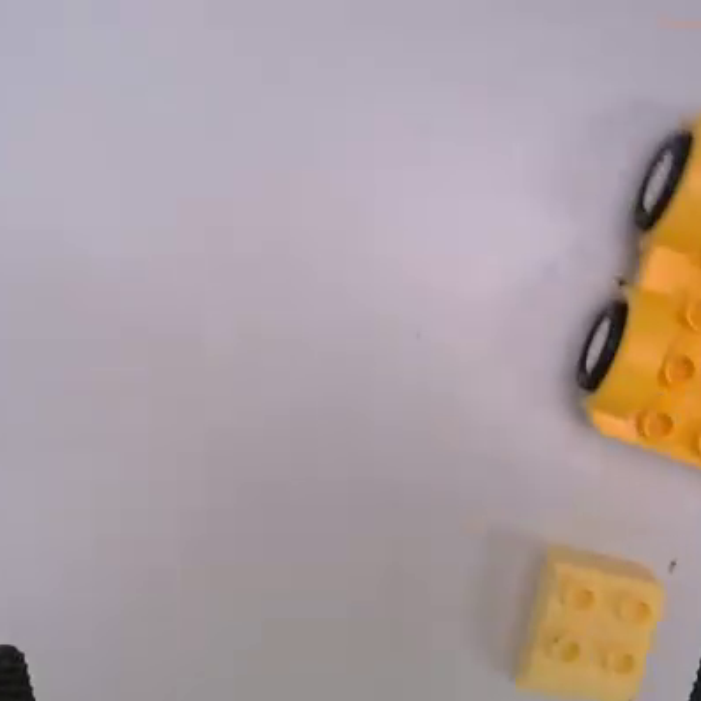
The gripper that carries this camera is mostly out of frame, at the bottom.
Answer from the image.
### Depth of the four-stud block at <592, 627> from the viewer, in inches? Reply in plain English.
In this image, the depth of the four-stud block at <592, 627> is roughly 7.9 inches.

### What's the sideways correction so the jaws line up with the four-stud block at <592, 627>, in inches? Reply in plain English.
Compared with the fingertips, the four-stud block at <592, 627> sits off to the side by 2.7 inches to the right.

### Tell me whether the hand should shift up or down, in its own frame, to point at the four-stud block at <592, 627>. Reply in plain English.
In the gripper's frame, the vertical direction toward the four-stud block at <592, 627> is down.

